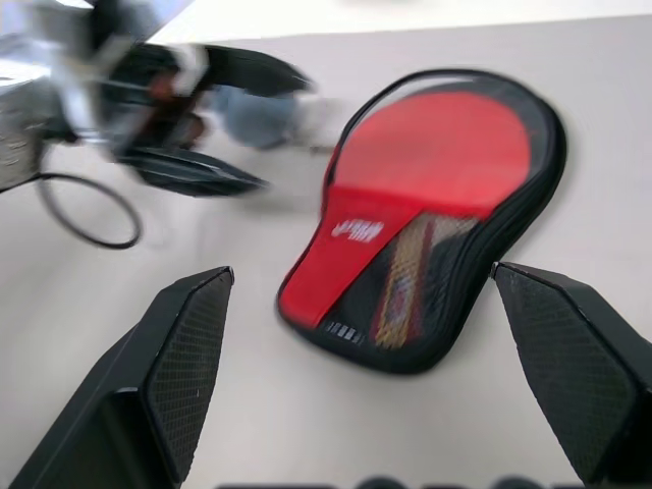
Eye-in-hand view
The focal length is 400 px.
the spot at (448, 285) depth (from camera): 233 millimetres.
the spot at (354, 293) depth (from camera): 252 millimetres.
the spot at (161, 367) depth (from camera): 63 millimetres.
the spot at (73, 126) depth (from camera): 236 millimetres.
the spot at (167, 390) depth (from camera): 65 millimetres.
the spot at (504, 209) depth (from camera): 253 millimetres.
